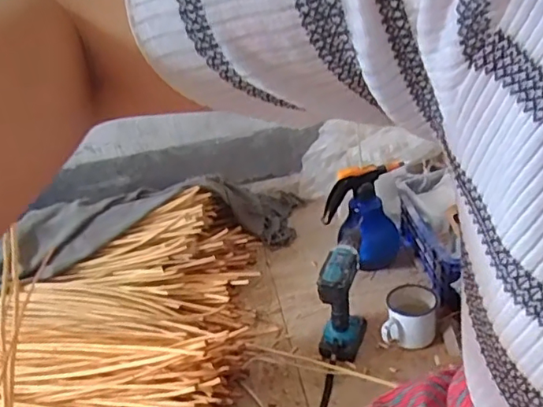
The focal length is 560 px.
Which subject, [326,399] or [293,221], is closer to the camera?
[326,399]

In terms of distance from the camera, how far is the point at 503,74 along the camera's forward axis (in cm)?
22.0

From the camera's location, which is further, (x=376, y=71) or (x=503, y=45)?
(x=376, y=71)

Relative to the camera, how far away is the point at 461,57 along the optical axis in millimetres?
223

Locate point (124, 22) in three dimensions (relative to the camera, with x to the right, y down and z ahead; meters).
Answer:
(-0.075, -0.092, 0.285)

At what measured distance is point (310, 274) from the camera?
1318 millimetres

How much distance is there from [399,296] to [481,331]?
33.98 inches

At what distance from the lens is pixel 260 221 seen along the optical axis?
1.464m

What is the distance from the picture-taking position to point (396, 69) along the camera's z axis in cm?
26.0

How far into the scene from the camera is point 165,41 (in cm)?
26.2

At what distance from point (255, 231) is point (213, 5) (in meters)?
1.227

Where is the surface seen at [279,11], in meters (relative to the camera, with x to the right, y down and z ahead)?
(0.003, -0.084, 0.246)

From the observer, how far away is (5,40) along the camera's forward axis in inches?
10.24

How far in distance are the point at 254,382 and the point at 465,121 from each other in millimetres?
911

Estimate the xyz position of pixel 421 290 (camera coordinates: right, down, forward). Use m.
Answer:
(0.290, 0.170, 1.073)

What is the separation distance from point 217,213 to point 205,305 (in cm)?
32.1

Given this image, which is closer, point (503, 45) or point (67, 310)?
point (503, 45)

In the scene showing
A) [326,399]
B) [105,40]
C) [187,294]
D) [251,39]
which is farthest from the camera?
[187,294]

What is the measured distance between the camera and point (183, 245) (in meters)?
1.274

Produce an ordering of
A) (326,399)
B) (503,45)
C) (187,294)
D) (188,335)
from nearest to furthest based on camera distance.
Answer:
(503,45) < (326,399) < (188,335) < (187,294)

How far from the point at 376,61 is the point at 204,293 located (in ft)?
3.393

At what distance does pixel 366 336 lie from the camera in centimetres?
111.5

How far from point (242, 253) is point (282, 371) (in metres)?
0.343
